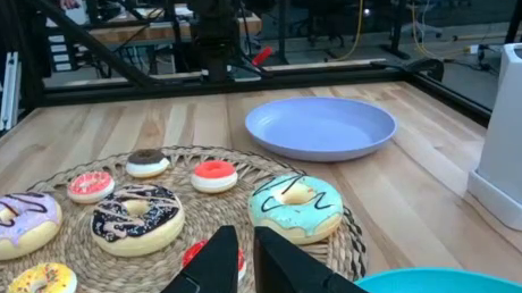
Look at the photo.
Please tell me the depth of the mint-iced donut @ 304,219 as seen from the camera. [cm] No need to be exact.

30cm

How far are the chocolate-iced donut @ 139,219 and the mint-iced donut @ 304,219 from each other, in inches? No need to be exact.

5in

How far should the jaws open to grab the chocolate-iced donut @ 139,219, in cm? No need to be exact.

8cm

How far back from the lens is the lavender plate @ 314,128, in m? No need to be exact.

0.53m

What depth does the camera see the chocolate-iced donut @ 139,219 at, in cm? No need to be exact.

31cm

